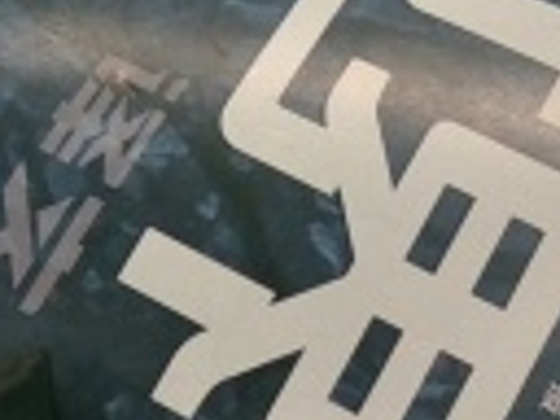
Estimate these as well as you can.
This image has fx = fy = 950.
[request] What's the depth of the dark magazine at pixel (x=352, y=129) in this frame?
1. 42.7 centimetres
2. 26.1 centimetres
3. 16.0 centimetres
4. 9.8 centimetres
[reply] 4. 9.8 centimetres
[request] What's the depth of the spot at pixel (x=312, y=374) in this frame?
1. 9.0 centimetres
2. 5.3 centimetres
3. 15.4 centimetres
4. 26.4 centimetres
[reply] 1. 9.0 centimetres
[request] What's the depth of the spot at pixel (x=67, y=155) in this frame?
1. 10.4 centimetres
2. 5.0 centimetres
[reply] 1. 10.4 centimetres
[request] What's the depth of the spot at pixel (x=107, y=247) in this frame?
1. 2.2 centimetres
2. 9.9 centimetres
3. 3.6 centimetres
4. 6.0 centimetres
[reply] 2. 9.9 centimetres
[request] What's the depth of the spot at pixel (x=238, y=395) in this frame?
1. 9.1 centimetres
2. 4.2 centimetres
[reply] 1. 9.1 centimetres
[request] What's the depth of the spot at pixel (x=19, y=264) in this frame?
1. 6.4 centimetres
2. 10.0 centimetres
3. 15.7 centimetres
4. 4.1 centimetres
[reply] 2. 10.0 centimetres
